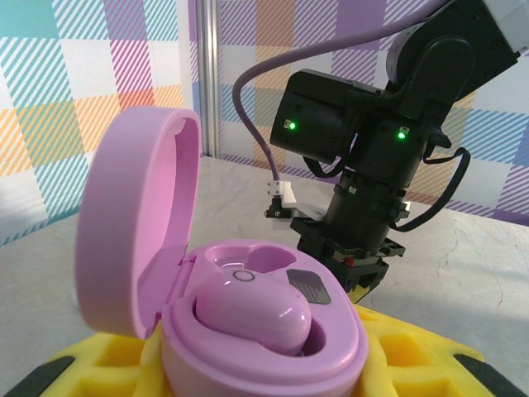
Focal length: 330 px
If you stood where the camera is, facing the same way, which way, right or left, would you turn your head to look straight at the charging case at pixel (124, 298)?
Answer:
left
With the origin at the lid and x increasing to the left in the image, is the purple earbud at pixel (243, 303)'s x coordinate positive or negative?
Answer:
negative
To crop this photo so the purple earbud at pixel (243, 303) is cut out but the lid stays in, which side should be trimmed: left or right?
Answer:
right
